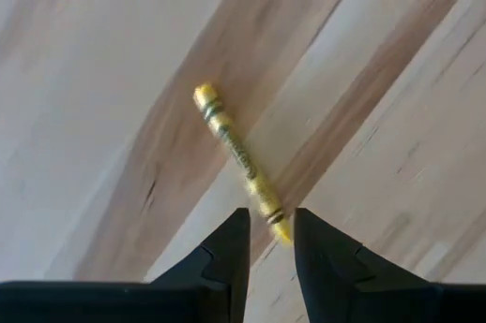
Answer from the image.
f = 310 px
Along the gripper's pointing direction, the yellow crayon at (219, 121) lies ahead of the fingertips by 4.6cm.
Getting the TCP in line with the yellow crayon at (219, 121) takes 2.3cm to the left and 2.8cm up.
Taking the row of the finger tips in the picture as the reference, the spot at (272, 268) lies below it.
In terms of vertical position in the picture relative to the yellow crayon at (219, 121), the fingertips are further down.
